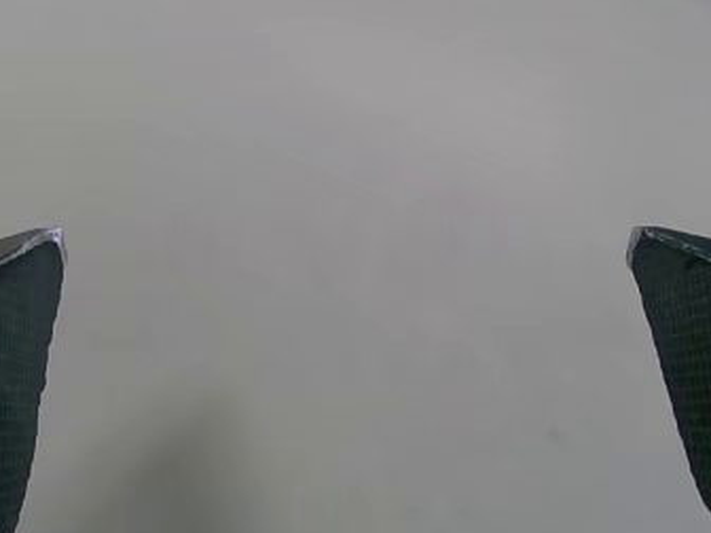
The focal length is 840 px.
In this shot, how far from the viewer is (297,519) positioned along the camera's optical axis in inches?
4.91

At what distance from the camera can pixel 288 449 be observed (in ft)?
0.430

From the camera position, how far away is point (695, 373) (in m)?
0.094

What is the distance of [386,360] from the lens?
0.150m

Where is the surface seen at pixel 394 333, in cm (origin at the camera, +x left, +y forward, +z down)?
(-0.7, 15.4, 1.2)

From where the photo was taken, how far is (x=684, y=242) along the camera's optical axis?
0.096 metres

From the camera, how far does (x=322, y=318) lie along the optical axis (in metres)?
0.150

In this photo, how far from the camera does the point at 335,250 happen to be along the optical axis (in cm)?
16.3

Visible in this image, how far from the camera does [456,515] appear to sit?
5.23 inches

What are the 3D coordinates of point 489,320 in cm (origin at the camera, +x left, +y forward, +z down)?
(-2.5, 16.3, 1.0)

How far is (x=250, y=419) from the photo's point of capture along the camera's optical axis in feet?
0.430

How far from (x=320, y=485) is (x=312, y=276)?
0.041 meters

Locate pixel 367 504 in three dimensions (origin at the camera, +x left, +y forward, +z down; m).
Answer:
(-0.001, 0.130, 0.036)
